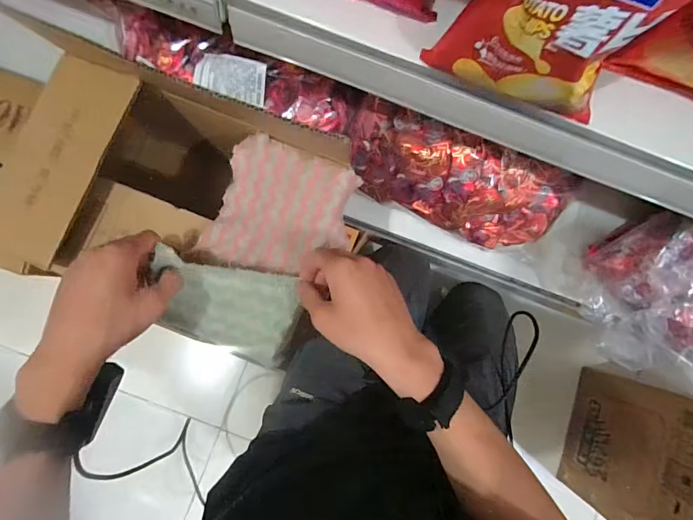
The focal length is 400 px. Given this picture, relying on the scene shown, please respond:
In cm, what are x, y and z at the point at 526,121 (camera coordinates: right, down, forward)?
(19.0, -14.6, 42.0)

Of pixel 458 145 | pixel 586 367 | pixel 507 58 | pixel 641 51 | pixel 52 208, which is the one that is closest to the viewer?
pixel 507 58

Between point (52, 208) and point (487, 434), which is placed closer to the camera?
point (487, 434)

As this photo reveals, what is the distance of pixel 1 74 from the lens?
26.81 inches

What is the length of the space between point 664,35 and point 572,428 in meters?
0.80

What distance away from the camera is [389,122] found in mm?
575

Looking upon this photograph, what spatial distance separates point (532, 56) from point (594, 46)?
0.04 metres

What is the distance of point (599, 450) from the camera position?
0.77 meters

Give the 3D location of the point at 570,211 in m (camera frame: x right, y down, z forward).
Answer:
(0.409, -0.089, 0.726)

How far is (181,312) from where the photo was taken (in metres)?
0.42

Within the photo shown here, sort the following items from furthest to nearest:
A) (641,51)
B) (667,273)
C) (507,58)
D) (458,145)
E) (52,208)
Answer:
(667,273) → (458,145) → (52,208) → (641,51) → (507,58)

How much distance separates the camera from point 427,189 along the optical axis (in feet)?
1.97

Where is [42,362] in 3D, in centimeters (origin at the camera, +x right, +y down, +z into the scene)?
(-23.0, 7.7, 30.0)

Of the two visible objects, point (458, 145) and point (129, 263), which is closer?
point (129, 263)

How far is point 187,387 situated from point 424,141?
0.73 metres

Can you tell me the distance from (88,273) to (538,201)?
59.0cm

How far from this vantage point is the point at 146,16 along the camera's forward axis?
54.4 centimetres

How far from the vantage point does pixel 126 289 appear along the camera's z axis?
12.91 inches

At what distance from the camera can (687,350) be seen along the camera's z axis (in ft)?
2.10

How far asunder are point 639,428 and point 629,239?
1.102 feet

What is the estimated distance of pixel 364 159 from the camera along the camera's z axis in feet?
2.06

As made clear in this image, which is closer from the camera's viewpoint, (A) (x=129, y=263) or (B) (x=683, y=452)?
(A) (x=129, y=263)

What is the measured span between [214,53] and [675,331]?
0.82m
